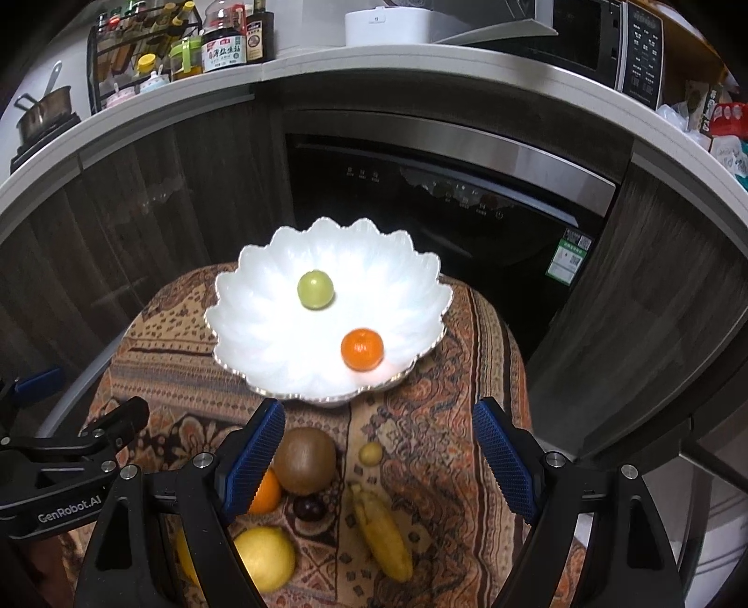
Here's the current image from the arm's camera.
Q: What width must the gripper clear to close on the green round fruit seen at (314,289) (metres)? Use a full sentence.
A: Measured across, the green round fruit seen at (314,289) comes to 0.048 m.
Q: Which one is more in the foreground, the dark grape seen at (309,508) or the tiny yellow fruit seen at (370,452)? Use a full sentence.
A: Of the dark grape seen at (309,508) and the tiny yellow fruit seen at (370,452), the camera is closer to the dark grape.
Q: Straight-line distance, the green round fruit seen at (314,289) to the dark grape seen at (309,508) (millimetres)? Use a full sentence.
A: Between the green round fruit seen at (314,289) and the dark grape seen at (309,508), the distance is 251 mm.
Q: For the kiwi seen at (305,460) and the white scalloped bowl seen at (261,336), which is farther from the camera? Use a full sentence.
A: From the camera's viewpoint, the farther of the kiwi seen at (305,460) and the white scalloped bowl seen at (261,336) is the white scalloped bowl.
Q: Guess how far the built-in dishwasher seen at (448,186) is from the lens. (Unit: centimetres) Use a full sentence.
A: Measured from the camera, the built-in dishwasher seen at (448,186) is 39.4 cm away.
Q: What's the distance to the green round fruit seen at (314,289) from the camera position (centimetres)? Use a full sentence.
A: The green round fruit seen at (314,289) appears at a camera distance of 35.6 cm.
